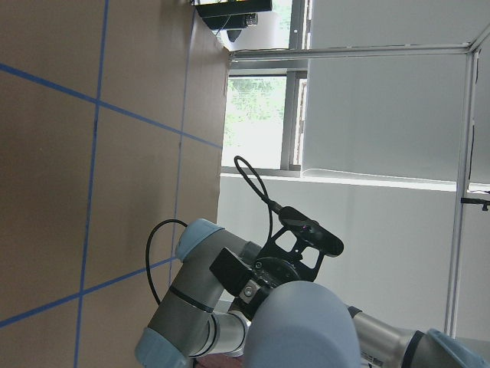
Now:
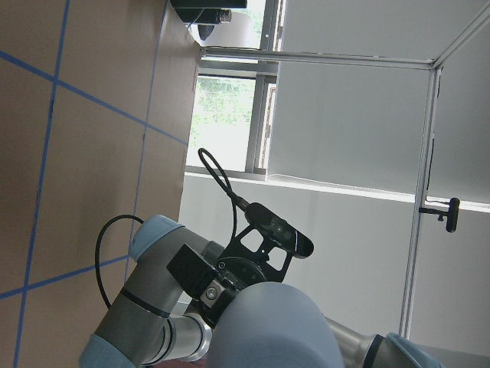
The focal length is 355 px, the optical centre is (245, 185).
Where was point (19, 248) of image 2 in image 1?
[75, 256]
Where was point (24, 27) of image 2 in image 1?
[67, 57]
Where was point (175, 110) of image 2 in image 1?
[208, 116]
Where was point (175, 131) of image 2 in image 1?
[209, 136]
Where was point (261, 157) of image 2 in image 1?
[296, 153]
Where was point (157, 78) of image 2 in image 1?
[189, 87]
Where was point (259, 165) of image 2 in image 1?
[294, 162]
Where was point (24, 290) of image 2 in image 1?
[80, 295]
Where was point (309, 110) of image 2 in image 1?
[342, 102]
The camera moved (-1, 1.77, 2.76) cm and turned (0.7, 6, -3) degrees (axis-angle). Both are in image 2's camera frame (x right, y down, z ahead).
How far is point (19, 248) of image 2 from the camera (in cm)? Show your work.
In image 1: (75, 256)
Lens distortion: small
Corrected for the turn = (75, 256) rotated by (-0.7, -6, 3) degrees = (22, 254)
Parallax in y = 254 - 248 = 6 px, too small to triangulate
Estimated depth ≈ 63.9 cm
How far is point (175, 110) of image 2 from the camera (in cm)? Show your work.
In image 1: (208, 116)
Lens distortion: small
Corrected for the turn = (208, 116) rotated by (-0.7, -6, 3) degrees = (174, 117)
Parallax in y = 117 - 110 = 7 px, too small to triangulate
Estimated depth ≈ 127.0 cm
